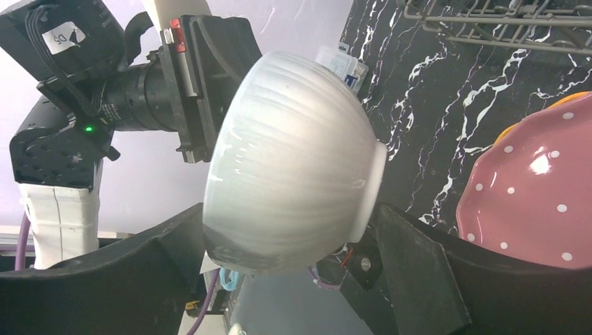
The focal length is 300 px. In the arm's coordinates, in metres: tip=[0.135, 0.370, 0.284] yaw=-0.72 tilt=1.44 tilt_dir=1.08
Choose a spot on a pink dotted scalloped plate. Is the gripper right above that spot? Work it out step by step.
Pink dotted scalloped plate: at (525, 205)
Where the gripper would land: (519, 246)
Offset right in the picture ~ 0.014 m
Offset up in the picture ~ 0.031 m
Picture right, in the arm's axes = (cos(yaw), sin(yaw)) = (cos(-0.72), sin(-0.72)) = (0.752, -0.659)
Picture up, in the arm's axes = (-sin(yaw), cos(yaw)) = (0.659, 0.752)
Move = offset right * picture right + offset up * picture up = 0.014 * (0.752, -0.659) + 0.031 * (0.659, 0.752) = (0.031, 0.014) m
Target = tip + move = (0.135, 0.370) + (0.031, 0.014) = (0.166, 0.384) m
Length of the move = sqrt(0.031**2 + 0.014**2) = 0.034 m
Lined up (within 0.02 m)? 0.034 >= 0.02, so no
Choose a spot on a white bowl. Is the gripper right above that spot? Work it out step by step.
White bowl: at (294, 176)
Where the gripper would land: (519, 246)
Offset right in the picture ~ 0.035 m, after correcting for the viewing angle (in raw pixels, the point is left of the landing spot)
Offset up in the picture ~ 0.000 m
Picture right, in the arm's axes = (cos(yaw), sin(yaw)) = (cos(-0.72), sin(-0.72)) = (0.752, -0.659)
Picture up, in the arm's axes = (-sin(yaw), cos(yaw)) = (0.659, 0.752)
Move = offset right * picture right + offset up * picture up = 0.035 * (0.752, -0.659) + 0.000 * (0.659, 0.752) = (0.026, -0.023) m
Target = tip + move = (0.135, 0.370) + (0.026, -0.023) = (0.161, 0.347) m
Length of the move = sqrt(0.026**2 + (-0.023)**2) = 0.035 m
Lined up (within 0.02 m)? 0.035 >= 0.02, so no
